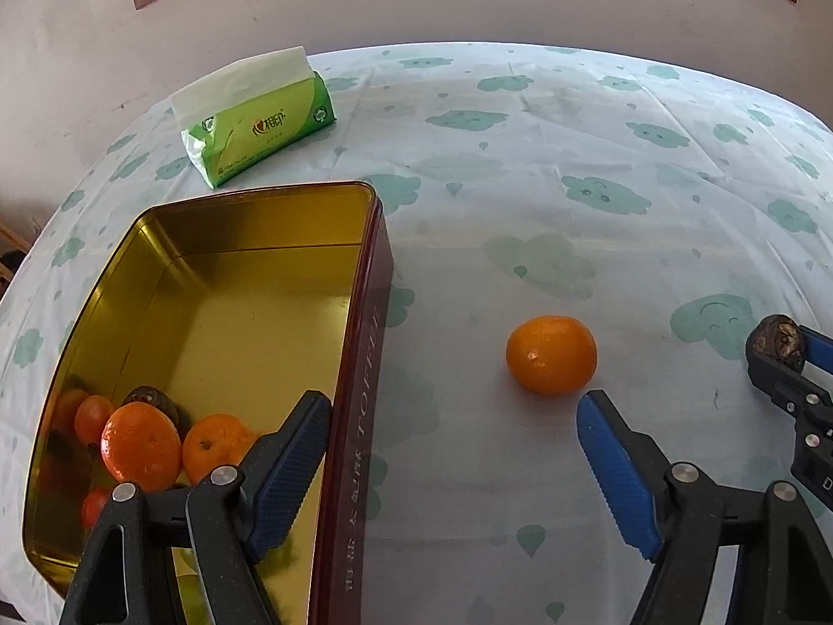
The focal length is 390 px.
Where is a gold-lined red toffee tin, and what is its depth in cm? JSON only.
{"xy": [359, 319], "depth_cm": 14.3}
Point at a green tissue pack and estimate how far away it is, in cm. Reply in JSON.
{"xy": [257, 125], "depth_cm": 27.5}
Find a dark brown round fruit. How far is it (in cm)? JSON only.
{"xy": [777, 340], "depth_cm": 14.9}
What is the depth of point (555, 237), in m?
0.23
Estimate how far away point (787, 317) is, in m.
0.15
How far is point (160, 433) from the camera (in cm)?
11.8
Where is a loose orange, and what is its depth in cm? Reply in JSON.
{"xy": [551, 353], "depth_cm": 15.5}
